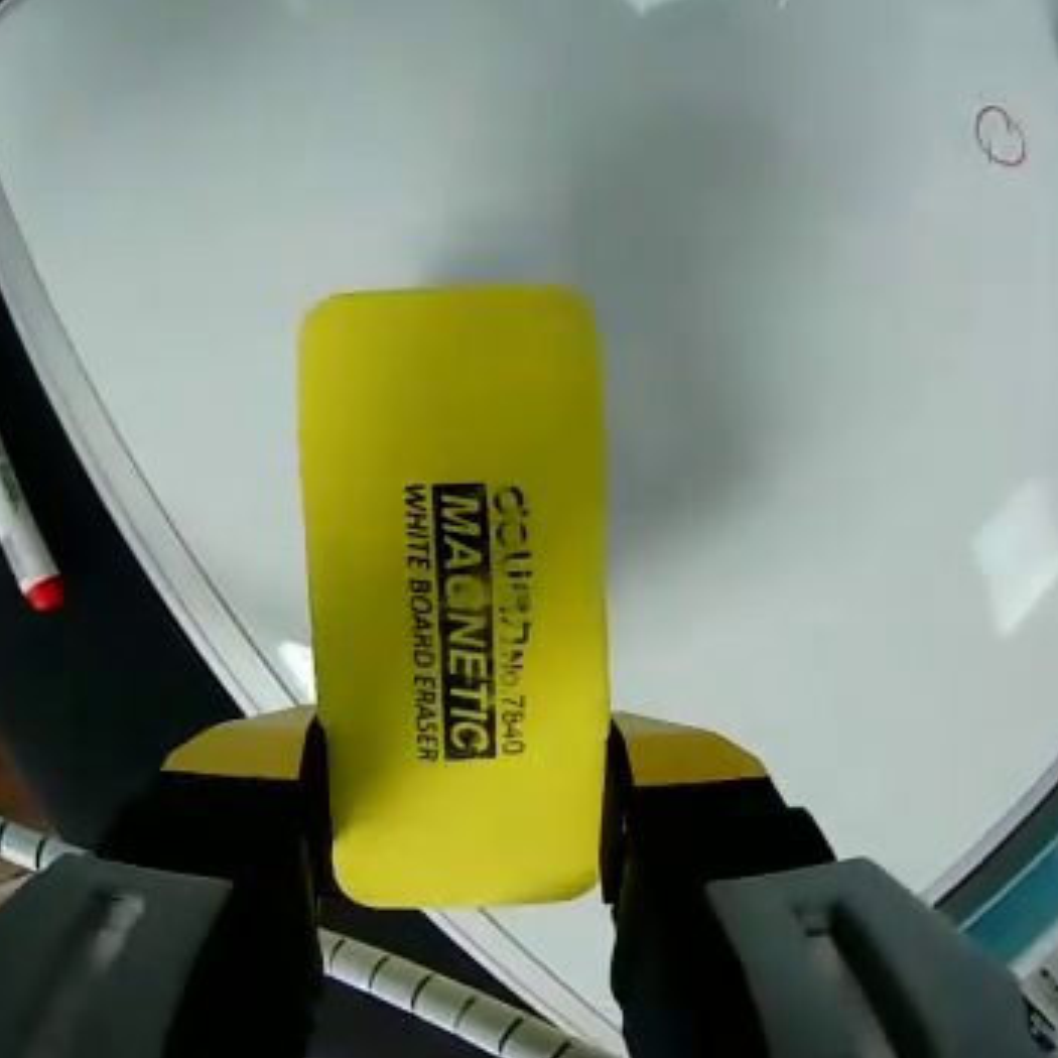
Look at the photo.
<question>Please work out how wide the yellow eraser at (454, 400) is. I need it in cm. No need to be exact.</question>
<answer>~4 cm.</answer>
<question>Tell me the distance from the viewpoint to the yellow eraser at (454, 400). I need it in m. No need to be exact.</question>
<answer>~0.09 m.</answer>
